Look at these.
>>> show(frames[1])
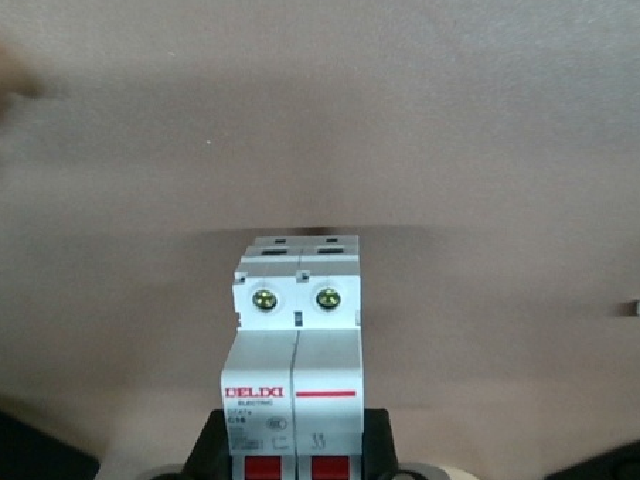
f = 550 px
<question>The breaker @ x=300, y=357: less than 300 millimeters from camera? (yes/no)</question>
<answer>Yes</answer>
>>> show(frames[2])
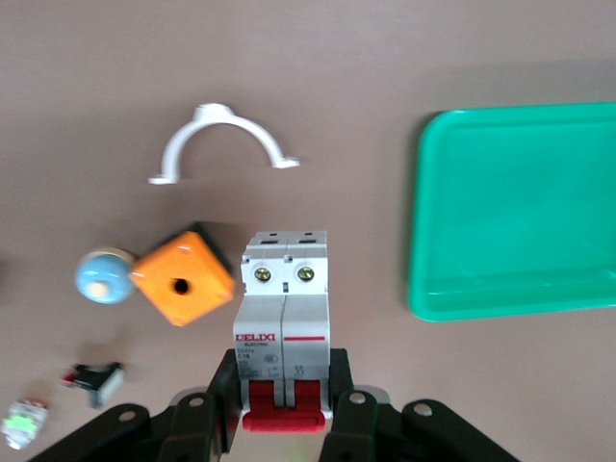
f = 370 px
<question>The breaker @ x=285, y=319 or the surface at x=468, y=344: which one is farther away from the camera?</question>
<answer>The surface at x=468, y=344, it's more distant.</answer>
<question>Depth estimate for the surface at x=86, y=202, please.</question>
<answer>It's 408 millimeters away.</answer>
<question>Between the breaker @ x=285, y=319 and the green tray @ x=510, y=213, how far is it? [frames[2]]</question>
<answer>I'd say 410 millimeters.</answer>
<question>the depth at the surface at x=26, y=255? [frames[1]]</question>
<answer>Its depth is about 216 millimeters.</answer>
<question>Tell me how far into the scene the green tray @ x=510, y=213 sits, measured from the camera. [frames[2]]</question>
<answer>I'd estimate 455 millimeters.</answer>
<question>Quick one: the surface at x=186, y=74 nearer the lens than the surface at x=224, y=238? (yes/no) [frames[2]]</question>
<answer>Yes</answer>
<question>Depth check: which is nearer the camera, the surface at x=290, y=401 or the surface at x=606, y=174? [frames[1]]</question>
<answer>That would be the surface at x=290, y=401.</answer>
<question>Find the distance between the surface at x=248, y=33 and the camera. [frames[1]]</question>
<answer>Depth: 189 millimeters.</answer>
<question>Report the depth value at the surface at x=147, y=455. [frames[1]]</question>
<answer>I'd say 243 millimeters.</answer>
